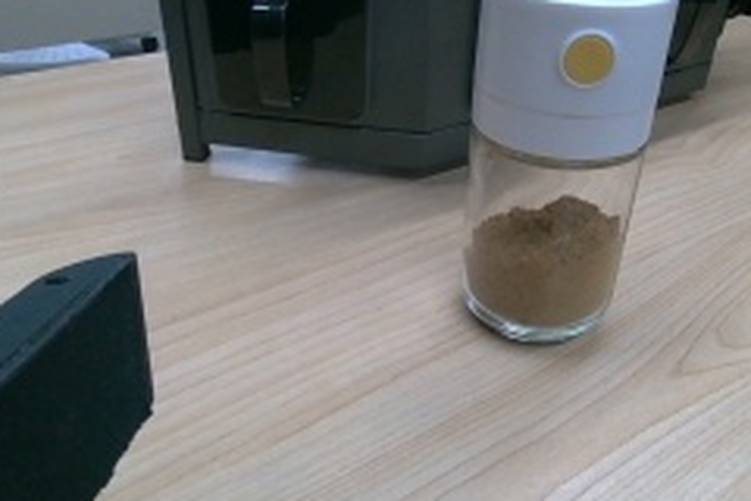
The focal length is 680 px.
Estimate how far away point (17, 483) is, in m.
0.066
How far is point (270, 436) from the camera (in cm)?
22.0
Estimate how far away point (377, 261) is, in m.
0.313
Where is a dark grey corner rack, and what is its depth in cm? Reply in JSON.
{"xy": [420, 1], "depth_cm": 34.2}
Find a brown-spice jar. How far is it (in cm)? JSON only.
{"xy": [552, 158], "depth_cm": 22.8}
